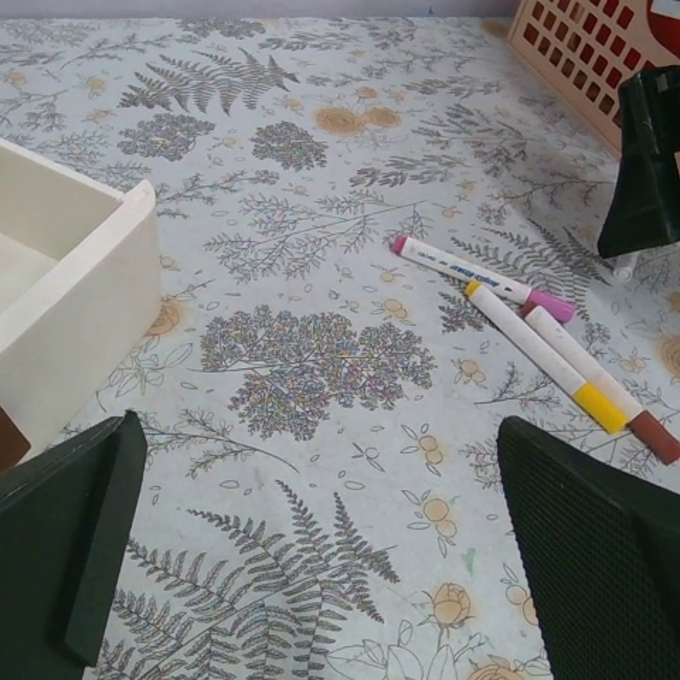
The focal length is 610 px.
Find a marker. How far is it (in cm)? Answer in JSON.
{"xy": [516, 332], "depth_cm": 36.7}
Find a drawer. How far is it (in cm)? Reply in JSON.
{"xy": [16, 248], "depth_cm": 34.0}
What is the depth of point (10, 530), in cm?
8.7
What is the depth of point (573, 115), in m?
0.565
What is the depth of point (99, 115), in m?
0.448
